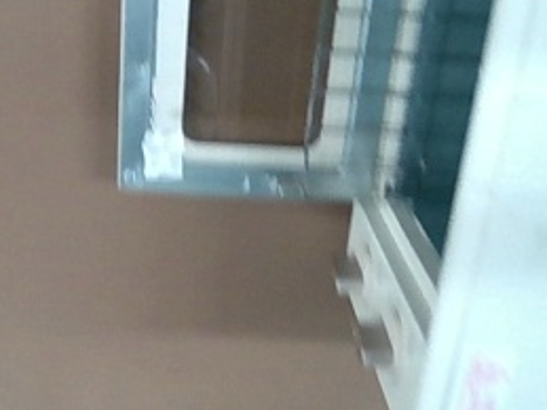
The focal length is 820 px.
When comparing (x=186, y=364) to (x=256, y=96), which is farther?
(x=186, y=364)

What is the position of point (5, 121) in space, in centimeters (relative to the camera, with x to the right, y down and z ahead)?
(-18.2, -5.7, 53.2)

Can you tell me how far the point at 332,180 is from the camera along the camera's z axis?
54.8 centimetres

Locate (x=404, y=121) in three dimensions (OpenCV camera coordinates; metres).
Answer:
(0.078, -0.052, 0.520)

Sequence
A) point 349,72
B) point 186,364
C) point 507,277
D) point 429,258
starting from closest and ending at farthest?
point 507,277
point 429,258
point 349,72
point 186,364

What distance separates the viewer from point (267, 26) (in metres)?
0.53

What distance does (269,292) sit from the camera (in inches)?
24.18

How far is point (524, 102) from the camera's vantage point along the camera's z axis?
34.6cm

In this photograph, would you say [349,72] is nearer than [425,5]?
No

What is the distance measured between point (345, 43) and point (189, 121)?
115mm

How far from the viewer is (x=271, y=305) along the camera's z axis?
619 millimetres

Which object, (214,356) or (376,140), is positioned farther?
(214,356)

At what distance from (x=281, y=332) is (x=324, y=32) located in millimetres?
230

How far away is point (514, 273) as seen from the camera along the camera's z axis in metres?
0.38

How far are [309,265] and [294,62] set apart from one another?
152 millimetres

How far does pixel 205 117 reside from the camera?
552 millimetres

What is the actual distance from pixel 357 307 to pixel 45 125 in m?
0.24

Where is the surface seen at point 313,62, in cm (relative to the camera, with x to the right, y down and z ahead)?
(2.5, -9.4, 54.2)

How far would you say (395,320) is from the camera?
450 mm

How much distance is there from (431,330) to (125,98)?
23.7cm

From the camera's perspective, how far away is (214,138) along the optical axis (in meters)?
0.56

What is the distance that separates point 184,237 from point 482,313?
254 mm

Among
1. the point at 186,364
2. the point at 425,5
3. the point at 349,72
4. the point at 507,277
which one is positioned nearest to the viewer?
the point at 507,277
